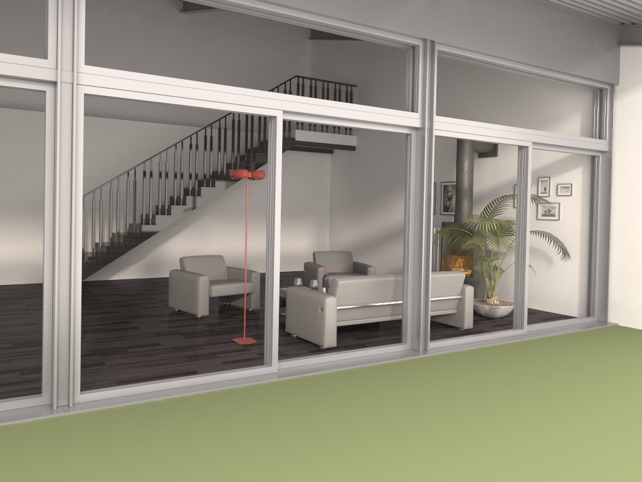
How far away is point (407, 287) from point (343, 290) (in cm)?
64

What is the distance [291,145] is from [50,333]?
7841 mm

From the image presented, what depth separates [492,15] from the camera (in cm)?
585

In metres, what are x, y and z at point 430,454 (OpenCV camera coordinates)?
(0.63, 1.36, 3.21)

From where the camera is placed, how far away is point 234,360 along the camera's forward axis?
5091 mm

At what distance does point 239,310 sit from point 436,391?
3.78 m

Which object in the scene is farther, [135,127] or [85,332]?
[135,127]

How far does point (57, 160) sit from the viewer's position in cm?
370

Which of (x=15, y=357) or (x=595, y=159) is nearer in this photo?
(x=15, y=357)

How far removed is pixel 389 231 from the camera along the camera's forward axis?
1106cm

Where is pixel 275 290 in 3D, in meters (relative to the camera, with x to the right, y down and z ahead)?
(-0.38, 0.60, 4.65)

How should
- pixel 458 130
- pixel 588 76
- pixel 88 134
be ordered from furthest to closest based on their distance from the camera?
1. pixel 88 134
2. pixel 588 76
3. pixel 458 130

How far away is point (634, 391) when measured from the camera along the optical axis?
14.6 feet

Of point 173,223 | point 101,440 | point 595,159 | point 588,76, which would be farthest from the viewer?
point 173,223

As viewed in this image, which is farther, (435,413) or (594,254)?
(594,254)

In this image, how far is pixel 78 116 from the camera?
3.81m

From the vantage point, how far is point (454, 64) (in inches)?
377

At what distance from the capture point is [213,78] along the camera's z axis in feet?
40.7

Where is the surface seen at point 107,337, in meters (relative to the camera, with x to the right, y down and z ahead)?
(-2.26, 1.25, 5.88)

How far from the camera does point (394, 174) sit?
10.9 m

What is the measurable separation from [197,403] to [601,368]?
142 inches

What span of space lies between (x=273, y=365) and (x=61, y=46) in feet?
9.47

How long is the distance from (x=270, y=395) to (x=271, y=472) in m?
1.21
